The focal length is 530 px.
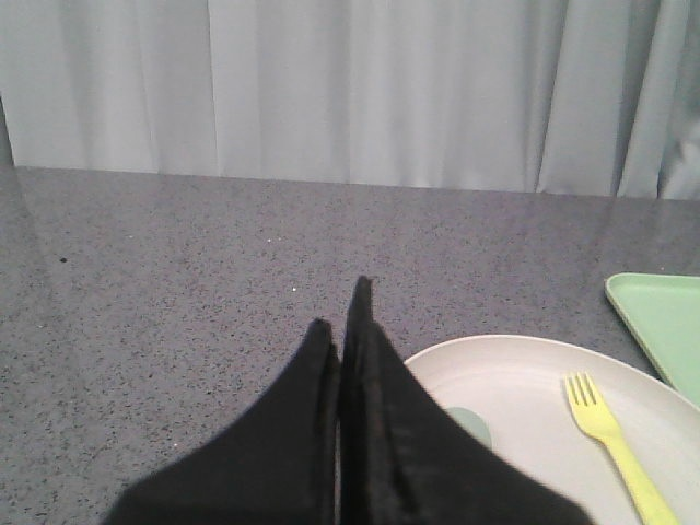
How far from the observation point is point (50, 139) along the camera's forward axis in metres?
0.754

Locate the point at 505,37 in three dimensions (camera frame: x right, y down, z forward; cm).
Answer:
(19.3, -25.0, 67.3)

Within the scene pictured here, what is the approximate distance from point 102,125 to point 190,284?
1.169ft

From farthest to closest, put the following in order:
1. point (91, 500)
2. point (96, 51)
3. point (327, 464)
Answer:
point (96, 51) > point (91, 500) > point (327, 464)

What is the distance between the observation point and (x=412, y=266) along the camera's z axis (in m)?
0.561

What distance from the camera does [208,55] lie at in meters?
0.690

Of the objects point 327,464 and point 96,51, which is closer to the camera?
point 327,464

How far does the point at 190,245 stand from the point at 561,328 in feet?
1.253

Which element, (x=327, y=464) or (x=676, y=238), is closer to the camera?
(x=327, y=464)

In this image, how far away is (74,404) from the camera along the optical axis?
37.3 cm

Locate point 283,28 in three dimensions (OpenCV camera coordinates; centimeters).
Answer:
(-8.4, -26.1, 67.4)

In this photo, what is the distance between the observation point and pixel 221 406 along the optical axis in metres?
0.375

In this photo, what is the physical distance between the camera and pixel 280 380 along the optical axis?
93 millimetres

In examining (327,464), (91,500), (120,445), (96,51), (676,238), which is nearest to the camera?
(327,464)

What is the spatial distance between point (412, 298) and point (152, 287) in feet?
0.804

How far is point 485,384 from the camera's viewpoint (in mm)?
392

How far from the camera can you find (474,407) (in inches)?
14.80

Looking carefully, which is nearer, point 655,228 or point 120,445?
point 120,445

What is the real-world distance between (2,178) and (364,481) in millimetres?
817

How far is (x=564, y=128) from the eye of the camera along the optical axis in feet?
2.345

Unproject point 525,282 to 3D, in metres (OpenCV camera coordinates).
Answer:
(0.175, 0.045, 0.541)

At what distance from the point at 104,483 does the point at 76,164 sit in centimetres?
57.3

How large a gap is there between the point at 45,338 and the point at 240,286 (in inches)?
6.45
